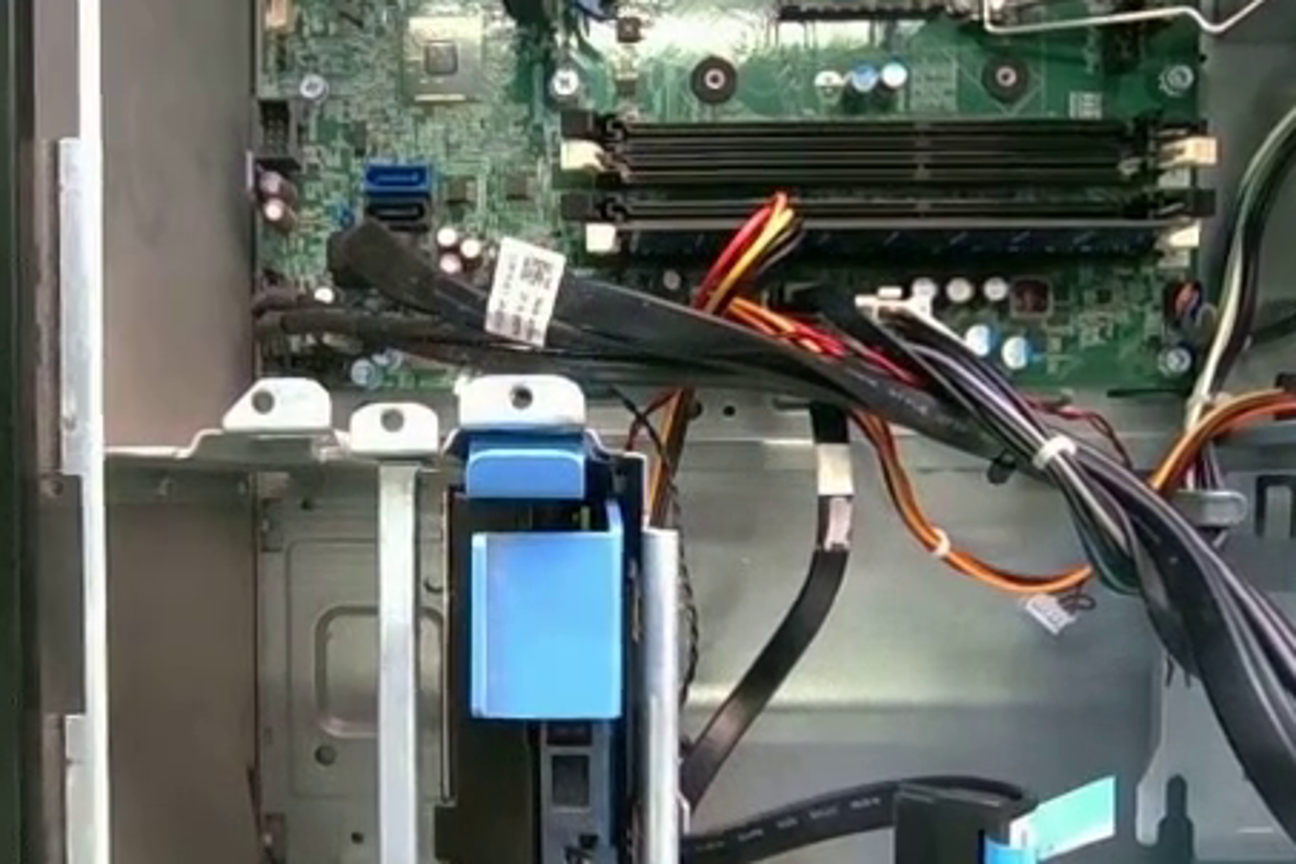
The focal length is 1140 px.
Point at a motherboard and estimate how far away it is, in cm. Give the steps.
Location: (576, 35)
Endpoints: (258, 105), (1200, 105)
Apparent size = 1200 - 258 = 942 px
Real size ≈ 24.2 cm
Depth = focal length * real size / apparent size = 1140 * 24.2 / 942 = 29.3 cm
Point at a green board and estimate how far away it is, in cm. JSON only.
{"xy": [482, 118], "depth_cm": 29.6}
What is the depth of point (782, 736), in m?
0.314
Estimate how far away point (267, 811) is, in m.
0.314
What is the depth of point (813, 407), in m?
0.254
